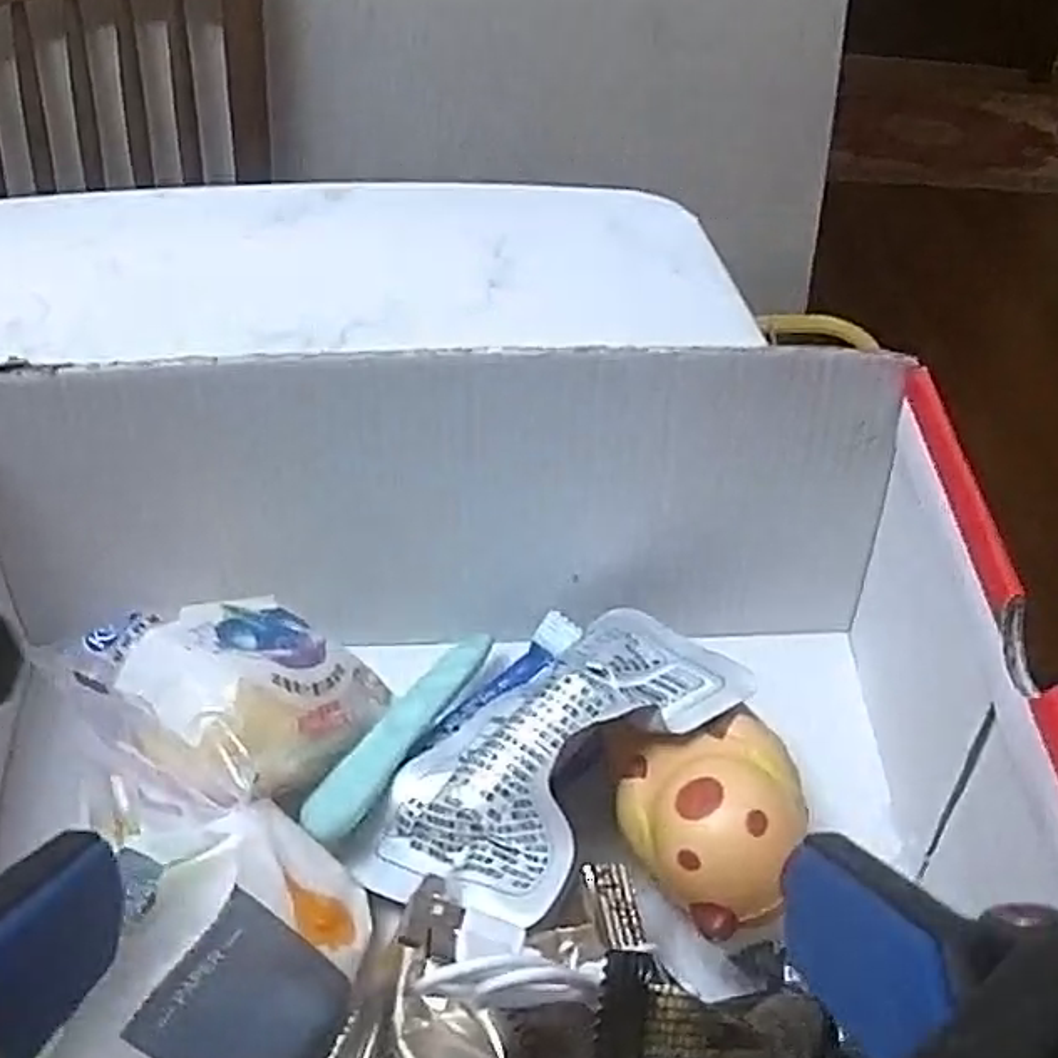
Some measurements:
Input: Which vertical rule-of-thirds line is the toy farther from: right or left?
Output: left
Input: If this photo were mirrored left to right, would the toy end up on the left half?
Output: yes
